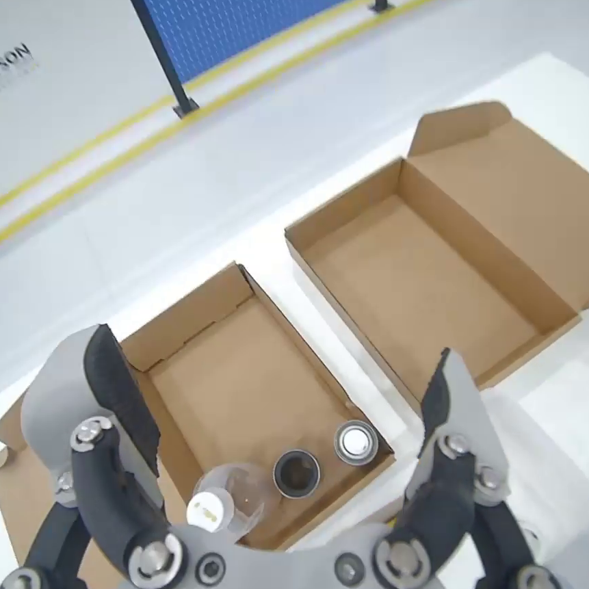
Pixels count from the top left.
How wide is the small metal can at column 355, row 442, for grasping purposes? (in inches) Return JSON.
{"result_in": 1.7}
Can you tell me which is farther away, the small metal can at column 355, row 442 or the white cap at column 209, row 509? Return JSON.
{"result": "small metal can"}
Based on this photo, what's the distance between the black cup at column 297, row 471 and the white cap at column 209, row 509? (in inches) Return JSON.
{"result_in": 5.4}
